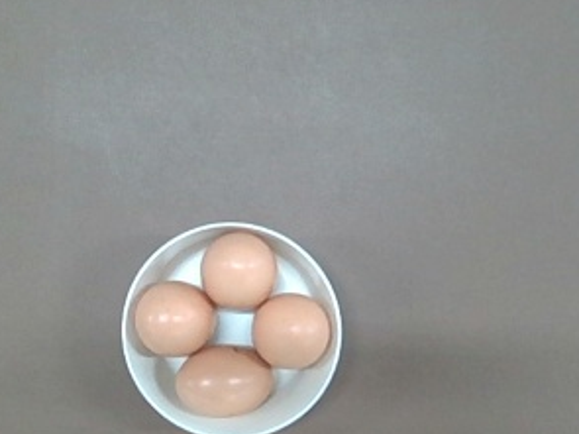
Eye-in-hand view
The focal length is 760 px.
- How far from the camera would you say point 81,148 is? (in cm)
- Around 45.3 cm
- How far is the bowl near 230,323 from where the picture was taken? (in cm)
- Around 43.9 cm
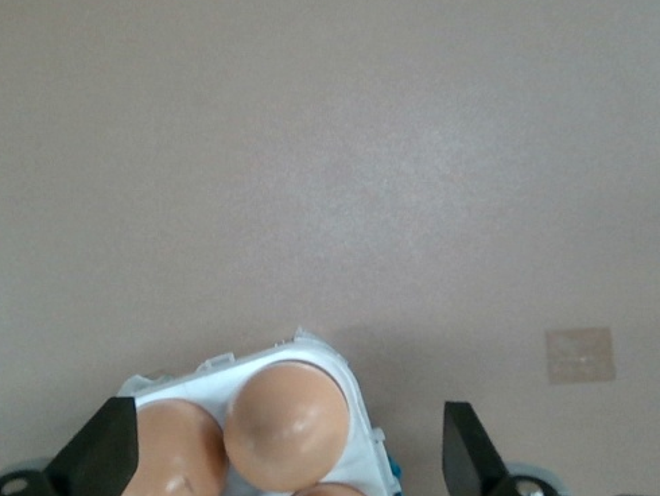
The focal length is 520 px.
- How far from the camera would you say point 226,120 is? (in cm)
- Around 23.5 cm
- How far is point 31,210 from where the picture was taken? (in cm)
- Around 23.0 cm
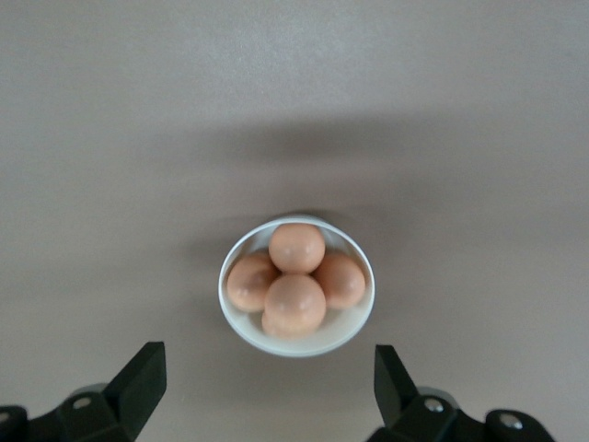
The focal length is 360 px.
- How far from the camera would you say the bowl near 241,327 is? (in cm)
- Around 29.0 cm
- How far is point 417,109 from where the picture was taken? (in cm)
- Around 27.2 cm
